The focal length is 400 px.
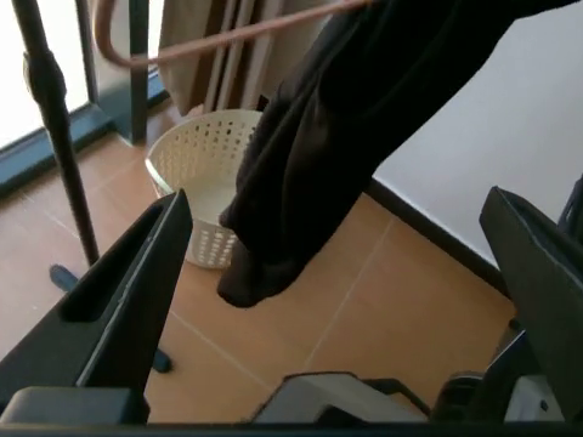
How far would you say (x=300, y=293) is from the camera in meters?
1.24

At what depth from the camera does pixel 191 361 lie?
1.04 metres

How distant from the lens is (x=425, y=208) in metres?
1.45

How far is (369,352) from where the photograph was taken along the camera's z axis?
1.20 meters

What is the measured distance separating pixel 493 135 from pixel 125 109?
3.708ft

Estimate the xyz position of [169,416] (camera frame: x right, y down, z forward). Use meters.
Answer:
(-0.294, 0.480, 0.953)

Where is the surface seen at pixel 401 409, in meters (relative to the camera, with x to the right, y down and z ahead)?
(0.258, 0.448, 0.901)

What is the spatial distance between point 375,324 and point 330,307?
0.16 meters

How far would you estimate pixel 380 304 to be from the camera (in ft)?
4.29

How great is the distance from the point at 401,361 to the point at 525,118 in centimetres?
80.9

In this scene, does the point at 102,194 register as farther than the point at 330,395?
Yes

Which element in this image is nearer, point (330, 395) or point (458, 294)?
point (330, 395)

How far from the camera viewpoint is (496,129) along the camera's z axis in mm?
1124

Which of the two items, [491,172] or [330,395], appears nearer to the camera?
[330,395]

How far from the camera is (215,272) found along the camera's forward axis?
118.8 centimetres

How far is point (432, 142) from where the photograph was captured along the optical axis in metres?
1.27

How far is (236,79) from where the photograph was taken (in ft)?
4.24

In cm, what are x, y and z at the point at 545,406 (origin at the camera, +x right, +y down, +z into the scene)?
(20.4, 15.1, 30.1)

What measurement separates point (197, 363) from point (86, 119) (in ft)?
2.81

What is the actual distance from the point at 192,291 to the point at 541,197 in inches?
43.05

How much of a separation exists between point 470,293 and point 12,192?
1.54m
